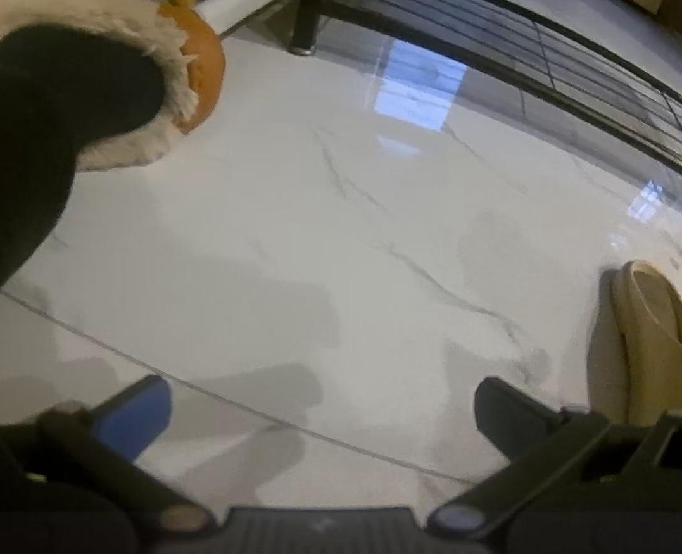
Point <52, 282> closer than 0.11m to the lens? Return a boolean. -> False
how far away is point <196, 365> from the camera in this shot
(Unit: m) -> The camera sees point <196, 365> at a depth of 0.21m.
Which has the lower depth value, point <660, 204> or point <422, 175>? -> Of point <660, 204> and point <422, 175>, the one in front from the camera's view is point <422, 175>.
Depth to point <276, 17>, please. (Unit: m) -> Point <276, 17> lies at roughly 0.47m from the camera.
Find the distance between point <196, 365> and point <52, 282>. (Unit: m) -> From point <196, 365> to point <52, 282> it is 0.09m.
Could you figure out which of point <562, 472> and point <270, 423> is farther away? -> Seen from the camera, of point <562, 472> and point <270, 423> the further one is point <270, 423>.
